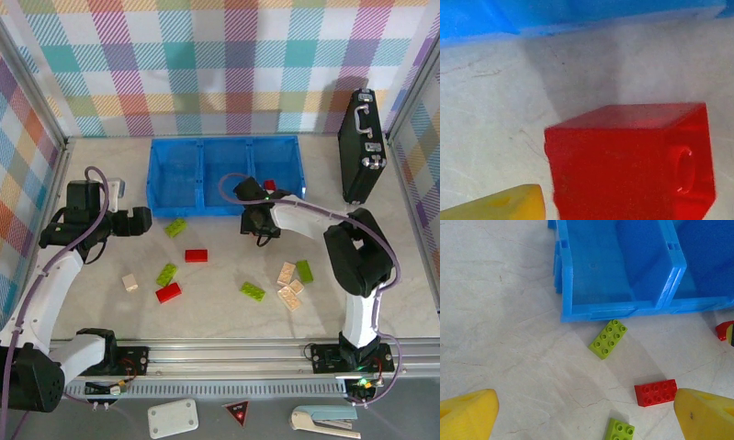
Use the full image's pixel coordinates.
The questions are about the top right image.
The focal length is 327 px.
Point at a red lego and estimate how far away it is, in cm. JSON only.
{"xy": [630, 172], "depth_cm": 8.5}
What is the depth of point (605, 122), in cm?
9.4
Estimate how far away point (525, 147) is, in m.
0.122
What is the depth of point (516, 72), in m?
0.120
